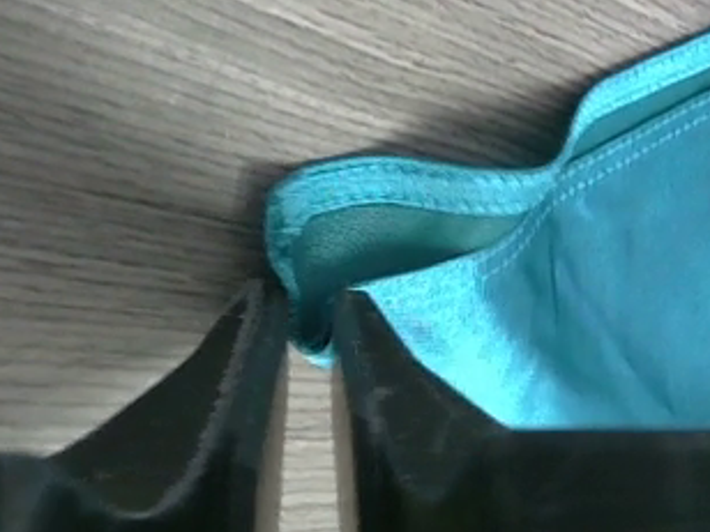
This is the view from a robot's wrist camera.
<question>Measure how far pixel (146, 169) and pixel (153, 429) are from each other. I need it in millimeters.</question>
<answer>51 mm</answer>
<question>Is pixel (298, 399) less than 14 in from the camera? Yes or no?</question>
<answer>yes</answer>
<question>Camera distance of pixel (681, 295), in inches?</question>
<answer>9.4 in</answer>
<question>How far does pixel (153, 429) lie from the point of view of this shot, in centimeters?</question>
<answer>8.8 cm</answer>
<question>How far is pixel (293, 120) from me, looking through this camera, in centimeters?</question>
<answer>14.0 cm</answer>
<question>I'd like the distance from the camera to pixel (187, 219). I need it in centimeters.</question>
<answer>13.6 cm</answer>
